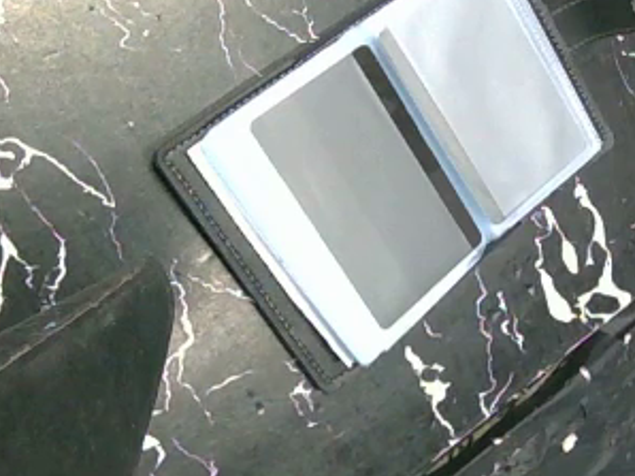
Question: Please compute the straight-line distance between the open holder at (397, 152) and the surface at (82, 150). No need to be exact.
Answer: 4 in

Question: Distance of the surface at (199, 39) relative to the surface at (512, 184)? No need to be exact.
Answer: About 5 in apart.

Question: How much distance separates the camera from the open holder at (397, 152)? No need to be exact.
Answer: Estimated at 11 in.

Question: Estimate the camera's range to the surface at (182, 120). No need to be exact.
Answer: The depth is 11 in.

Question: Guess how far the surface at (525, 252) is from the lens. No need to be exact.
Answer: Looks like 13 in.

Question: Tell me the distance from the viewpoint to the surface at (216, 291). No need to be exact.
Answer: It's roughly 11 in from the lens.

